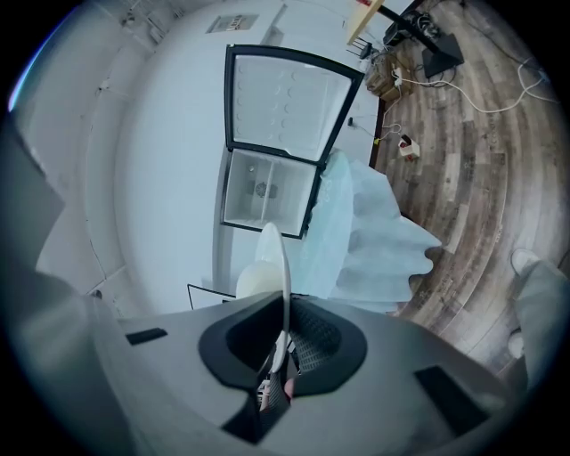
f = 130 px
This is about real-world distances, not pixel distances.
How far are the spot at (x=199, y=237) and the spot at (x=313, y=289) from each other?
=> 1.172 metres
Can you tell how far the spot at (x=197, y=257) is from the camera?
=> 1.231 metres
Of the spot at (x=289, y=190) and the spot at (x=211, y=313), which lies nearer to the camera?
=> The spot at (x=211, y=313)
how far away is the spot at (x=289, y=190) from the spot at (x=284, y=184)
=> 0.044 metres
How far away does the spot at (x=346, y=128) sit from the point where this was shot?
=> 1.057 metres
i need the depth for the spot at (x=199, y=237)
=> 1.168 metres
